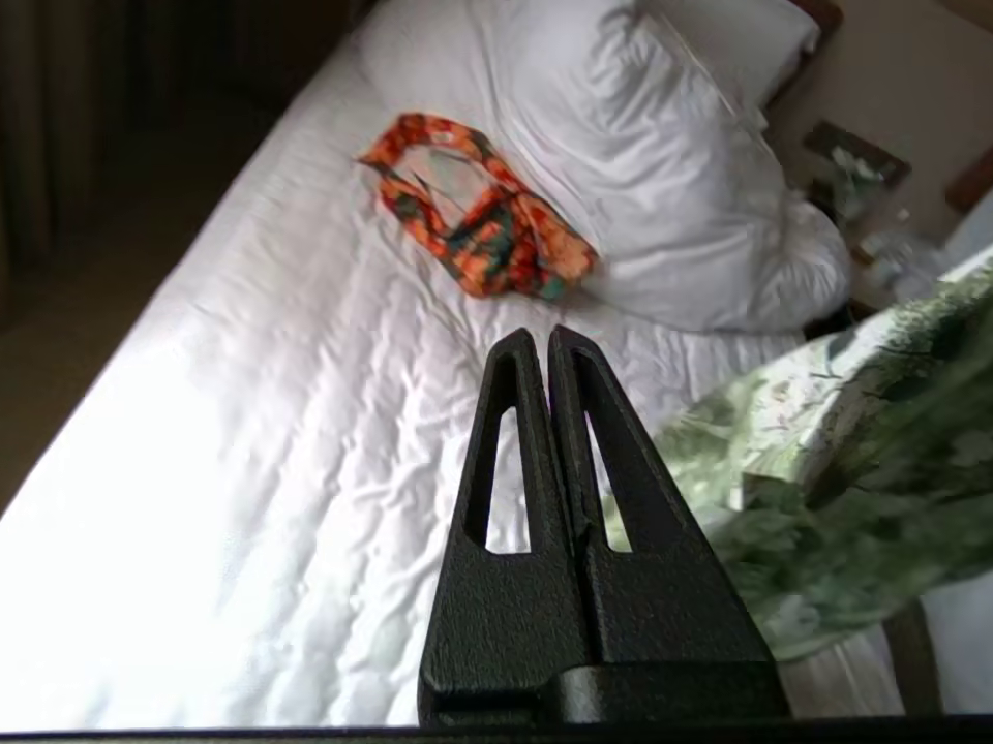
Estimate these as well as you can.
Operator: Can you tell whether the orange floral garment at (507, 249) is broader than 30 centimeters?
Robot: nope
